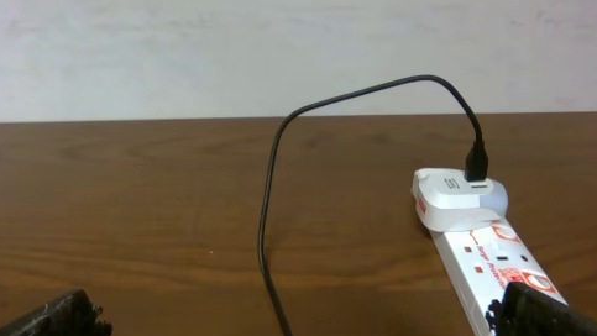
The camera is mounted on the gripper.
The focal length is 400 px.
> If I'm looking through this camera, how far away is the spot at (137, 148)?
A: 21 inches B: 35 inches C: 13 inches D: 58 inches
A
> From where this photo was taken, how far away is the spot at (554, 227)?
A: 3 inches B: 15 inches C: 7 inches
B
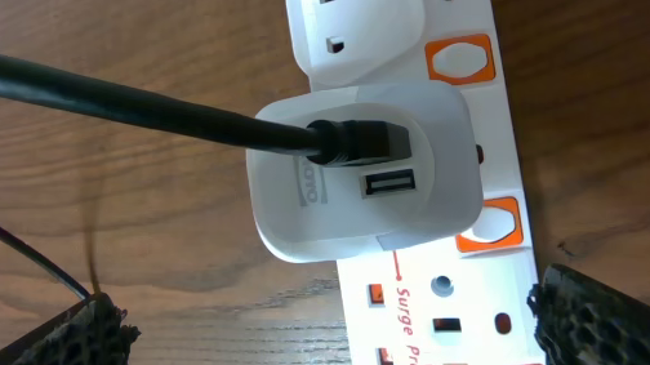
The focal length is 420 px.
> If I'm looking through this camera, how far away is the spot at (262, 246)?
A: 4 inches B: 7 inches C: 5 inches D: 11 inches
B
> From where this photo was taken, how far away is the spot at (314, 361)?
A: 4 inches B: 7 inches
B
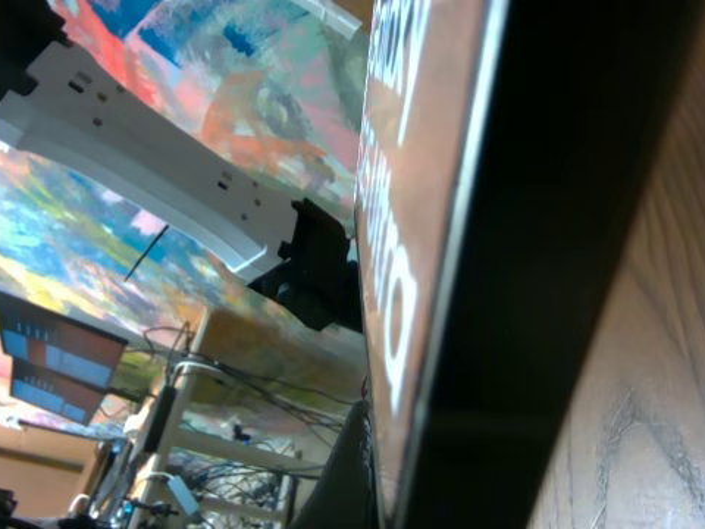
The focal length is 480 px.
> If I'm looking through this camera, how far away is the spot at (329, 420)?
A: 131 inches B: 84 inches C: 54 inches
B
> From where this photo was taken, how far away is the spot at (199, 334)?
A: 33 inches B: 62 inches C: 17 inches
B
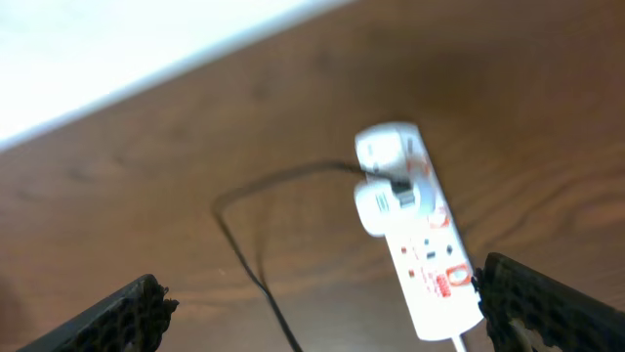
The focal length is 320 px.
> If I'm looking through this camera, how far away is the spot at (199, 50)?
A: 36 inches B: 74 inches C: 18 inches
C
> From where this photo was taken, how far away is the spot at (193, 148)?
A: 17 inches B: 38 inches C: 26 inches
A
